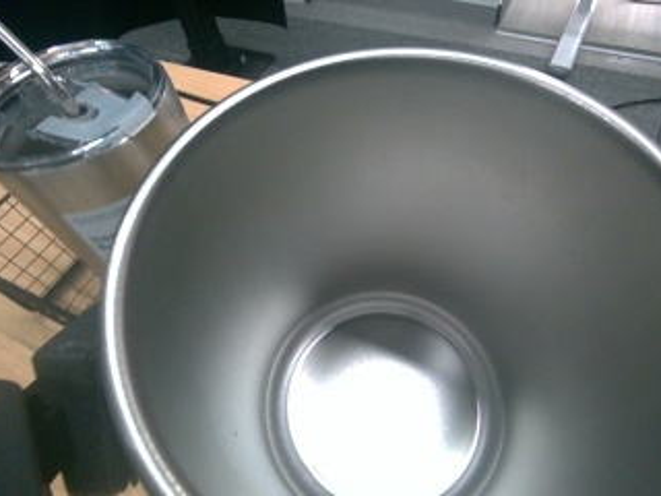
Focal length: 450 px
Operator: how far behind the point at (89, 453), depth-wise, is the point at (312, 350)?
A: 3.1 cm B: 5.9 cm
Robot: B
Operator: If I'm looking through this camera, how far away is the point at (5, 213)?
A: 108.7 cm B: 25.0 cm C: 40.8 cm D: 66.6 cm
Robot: C
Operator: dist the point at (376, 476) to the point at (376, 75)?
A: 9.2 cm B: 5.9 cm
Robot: A
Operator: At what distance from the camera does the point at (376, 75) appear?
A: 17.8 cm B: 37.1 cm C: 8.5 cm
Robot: C
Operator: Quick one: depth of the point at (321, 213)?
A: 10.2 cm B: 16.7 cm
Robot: A
